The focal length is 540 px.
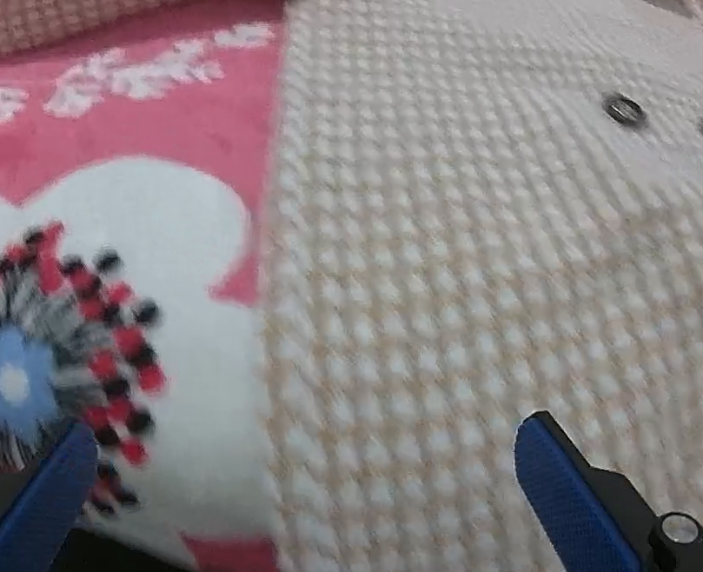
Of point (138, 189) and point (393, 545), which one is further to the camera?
point (138, 189)

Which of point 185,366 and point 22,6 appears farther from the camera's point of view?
point 22,6

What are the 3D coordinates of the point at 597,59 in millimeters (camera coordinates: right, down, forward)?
(161, -143, 296)

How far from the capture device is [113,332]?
190 mm

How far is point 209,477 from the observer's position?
0.181 m

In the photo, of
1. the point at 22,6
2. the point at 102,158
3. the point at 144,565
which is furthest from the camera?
the point at 22,6

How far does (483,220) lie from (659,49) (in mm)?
266

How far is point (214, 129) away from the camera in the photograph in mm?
251

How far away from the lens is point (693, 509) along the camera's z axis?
15.5 centimetres

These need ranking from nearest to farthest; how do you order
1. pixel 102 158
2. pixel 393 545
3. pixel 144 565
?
pixel 393 545 → pixel 144 565 → pixel 102 158

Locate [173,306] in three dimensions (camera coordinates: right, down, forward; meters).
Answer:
(-0.068, 0.008, 0.197)

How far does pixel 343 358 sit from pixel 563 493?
0.333ft

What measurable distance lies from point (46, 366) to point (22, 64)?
8.98 inches

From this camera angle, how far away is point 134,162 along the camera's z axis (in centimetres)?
23.3

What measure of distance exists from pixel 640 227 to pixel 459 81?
12.1 centimetres

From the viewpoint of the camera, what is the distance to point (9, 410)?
0.179 meters

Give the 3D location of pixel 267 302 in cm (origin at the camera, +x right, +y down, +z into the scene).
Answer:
(-3.0, 0.6, 19.0)

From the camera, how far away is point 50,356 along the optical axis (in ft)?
0.600

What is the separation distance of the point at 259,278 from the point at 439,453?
91 millimetres

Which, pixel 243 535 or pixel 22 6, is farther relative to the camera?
pixel 22 6

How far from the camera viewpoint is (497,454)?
0.570 ft

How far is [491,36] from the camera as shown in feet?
0.968

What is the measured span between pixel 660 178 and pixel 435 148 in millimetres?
111
